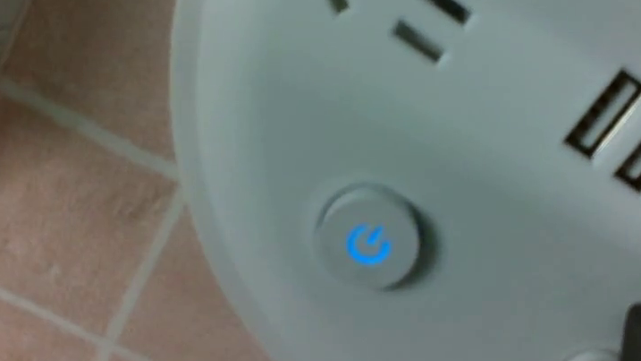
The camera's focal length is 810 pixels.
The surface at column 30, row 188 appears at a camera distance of 16 centimetres.
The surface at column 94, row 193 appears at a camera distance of 16 centimetres.
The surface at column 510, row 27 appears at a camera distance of 11 centimetres.
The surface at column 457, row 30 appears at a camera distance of 11 centimetres.
